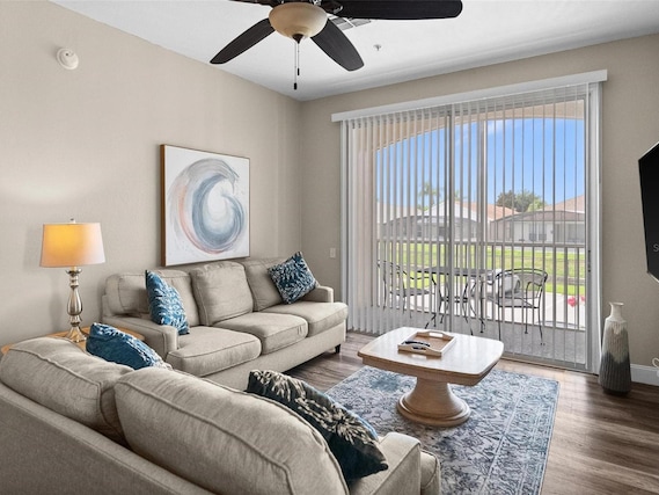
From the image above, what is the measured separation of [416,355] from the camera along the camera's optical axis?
2.80m

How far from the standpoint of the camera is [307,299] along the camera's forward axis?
438 cm

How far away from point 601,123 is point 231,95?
3.44m

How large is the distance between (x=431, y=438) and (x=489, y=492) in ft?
1.69

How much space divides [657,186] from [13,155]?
3871 mm

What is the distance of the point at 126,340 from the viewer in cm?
164

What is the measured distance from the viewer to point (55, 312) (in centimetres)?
298

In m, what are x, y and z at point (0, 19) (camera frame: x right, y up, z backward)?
(-2.07, 1.44, -2.65)

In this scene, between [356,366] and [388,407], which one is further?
[356,366]

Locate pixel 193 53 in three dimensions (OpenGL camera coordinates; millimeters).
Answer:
(-1219, 1737, -3797)

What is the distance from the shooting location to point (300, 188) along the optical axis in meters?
5.43

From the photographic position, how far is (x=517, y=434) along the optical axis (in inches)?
105

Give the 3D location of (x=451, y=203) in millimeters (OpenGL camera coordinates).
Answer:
(1235, 448, -4336)

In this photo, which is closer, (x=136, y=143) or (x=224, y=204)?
(x=136, y=143)

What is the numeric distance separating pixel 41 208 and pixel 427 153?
3.48 m

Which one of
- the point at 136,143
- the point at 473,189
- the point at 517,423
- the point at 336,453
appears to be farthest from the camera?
the point at 473,189

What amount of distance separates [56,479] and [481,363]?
7.32 ft

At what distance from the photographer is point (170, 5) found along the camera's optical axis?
2976 mm

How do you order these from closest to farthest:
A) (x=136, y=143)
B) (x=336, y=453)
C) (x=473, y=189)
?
(x=336, y=453), (x=136, y=143), (x=473, y=189)

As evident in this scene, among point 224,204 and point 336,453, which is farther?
point 224,204

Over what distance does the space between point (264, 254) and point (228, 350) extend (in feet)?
6.67

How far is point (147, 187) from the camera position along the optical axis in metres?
3.60

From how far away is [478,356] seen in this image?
2.77m
